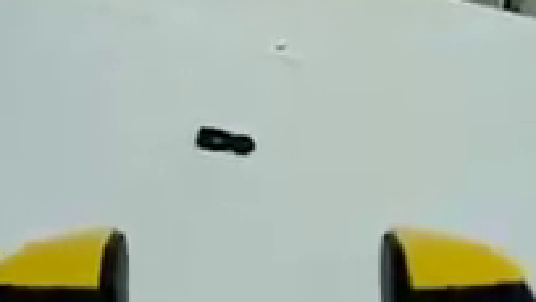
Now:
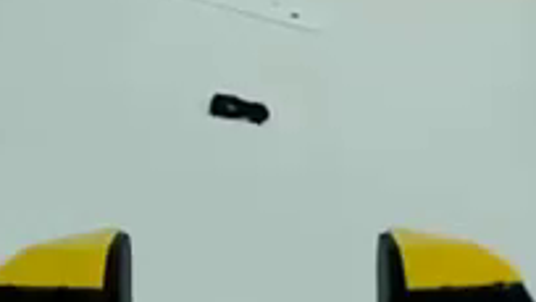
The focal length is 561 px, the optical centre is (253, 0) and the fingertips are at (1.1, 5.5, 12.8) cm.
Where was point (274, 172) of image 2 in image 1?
[263, 199]
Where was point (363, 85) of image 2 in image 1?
[348, 115]
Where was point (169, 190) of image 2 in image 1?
[160, 215]
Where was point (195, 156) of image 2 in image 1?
[184, 185]
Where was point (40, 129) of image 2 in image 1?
[31, 157]
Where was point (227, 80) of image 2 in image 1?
[212, 113]
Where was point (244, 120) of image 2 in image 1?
[230, 152]
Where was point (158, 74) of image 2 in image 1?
[145, 103]
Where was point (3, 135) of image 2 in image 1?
out of view
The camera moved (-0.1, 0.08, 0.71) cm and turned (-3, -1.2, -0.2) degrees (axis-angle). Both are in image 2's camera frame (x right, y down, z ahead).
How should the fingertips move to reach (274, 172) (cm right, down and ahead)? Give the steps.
In image 1: (263, 199)
Lens distortion: small
With the camera's turn undone = (263, 199) rotated by (3, 1.2, 0.2) degrees = (274, 167)
Disparity in y = 167 - 172 = -5 px, too small to triangulate
Depth by eye ~ 25.8 cm
Right of the camera ~ 1.0 cm
Down from the camera ~ 8.2 cm
From the fingertips = (right, down, depth) - fingertips = (1.0, 8.2, 25.8) - (1.1, 5.5, 12.8) = (-0.1, 2.7, 13.0) cm
Would closing now pinch that exact spot? no
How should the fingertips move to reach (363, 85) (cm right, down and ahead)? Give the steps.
In image 1: (348, 115)
Lens distortion: small
With the camera's turn undone = (348, 115) rotated by (3, 1.2, 0.2) degrees = (359, 85)
Disparity in x = 359 - 363 = -4 px, too small to triangulate
Depth by eye ~ 38.0 cm
Right of the camera ~ 7.7 cm
Down from the camera ~ 5.9 cm
From the fingertips = (right, down, depth) - fingertips = (7.7, 5.9, 38.0) - (1.1, 5.5, 12.8) = (6.6, 0.4, 25.2) cm
Would closing now pinch that exact spot? no
